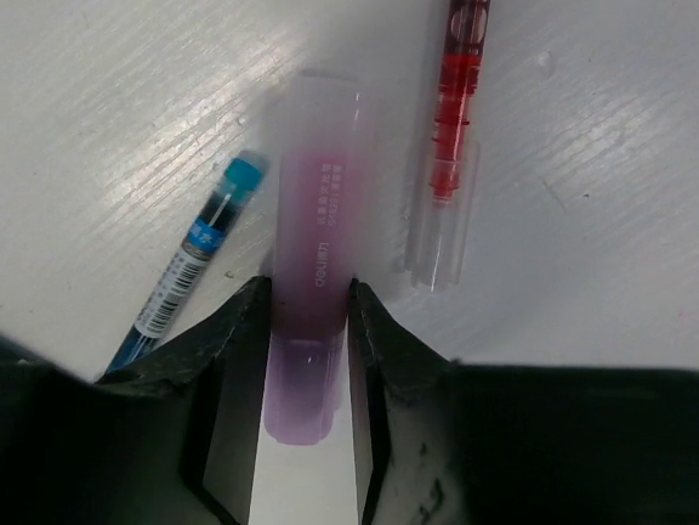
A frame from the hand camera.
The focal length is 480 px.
**Question:** How wide is the purple highlighter at pixel 325,124, for grasping purposes?
A) 0.5in
B) 1.9in
C) 0.9in
**Answer:** C)

